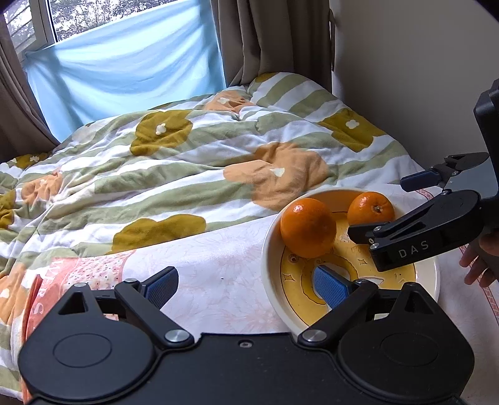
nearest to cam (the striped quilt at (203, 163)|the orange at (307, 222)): the orange
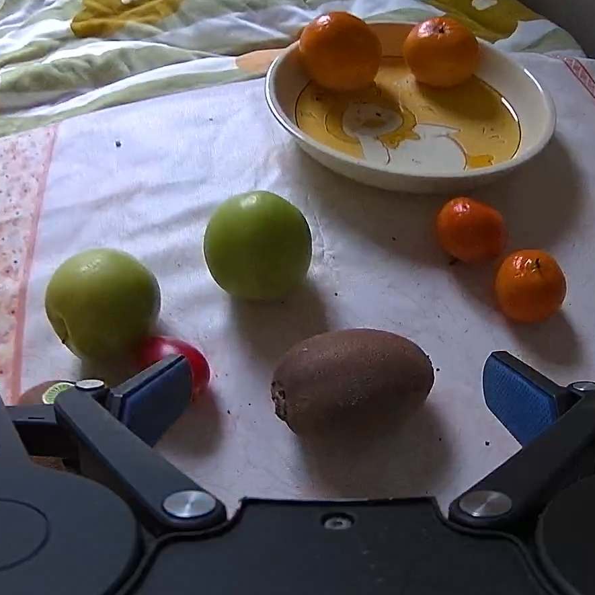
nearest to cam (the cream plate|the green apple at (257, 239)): the green apple
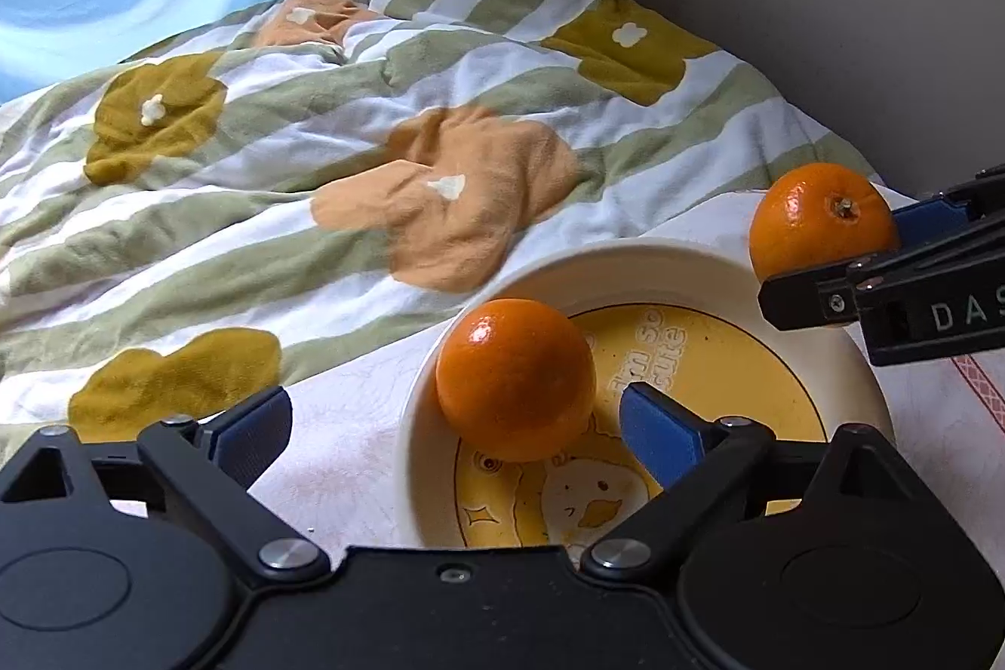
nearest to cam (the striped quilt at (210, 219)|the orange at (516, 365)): the orange
